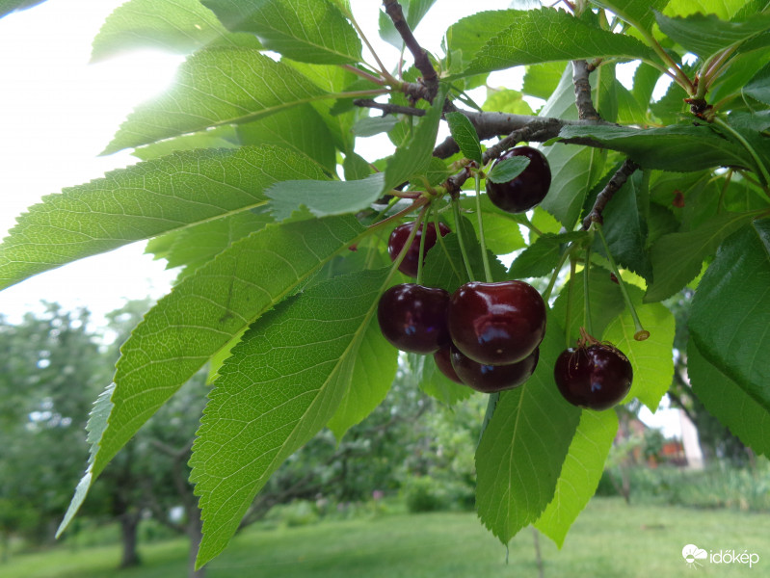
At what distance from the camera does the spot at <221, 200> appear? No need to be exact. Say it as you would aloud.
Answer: one hundred eighty-five millimetres
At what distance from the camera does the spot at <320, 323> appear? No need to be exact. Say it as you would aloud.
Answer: one hundred ninety-two millimetres
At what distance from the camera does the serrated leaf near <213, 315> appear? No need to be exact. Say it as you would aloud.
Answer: one hundred seventy-three millimetres
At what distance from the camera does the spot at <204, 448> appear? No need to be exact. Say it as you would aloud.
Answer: one hundred seventy-six millimetres
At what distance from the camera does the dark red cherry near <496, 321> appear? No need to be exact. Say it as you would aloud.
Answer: one hundred seventy-six millimetres
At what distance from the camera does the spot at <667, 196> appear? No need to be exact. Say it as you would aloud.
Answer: two hundred forty-eight millimetres
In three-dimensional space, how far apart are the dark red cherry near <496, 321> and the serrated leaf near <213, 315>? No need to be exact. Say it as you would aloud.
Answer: seventy millimetres
